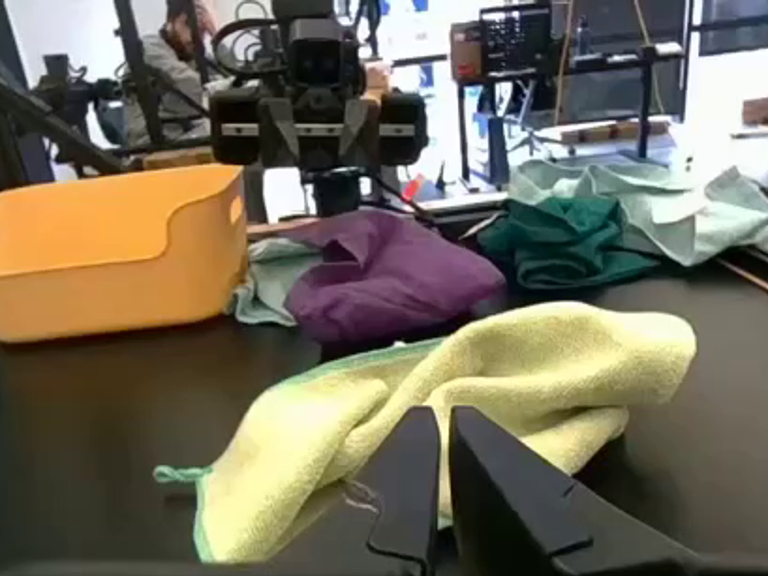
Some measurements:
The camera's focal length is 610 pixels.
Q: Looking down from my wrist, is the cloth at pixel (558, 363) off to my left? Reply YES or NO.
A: NO
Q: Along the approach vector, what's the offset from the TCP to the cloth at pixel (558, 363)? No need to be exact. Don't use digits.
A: Twenty-one centimetres
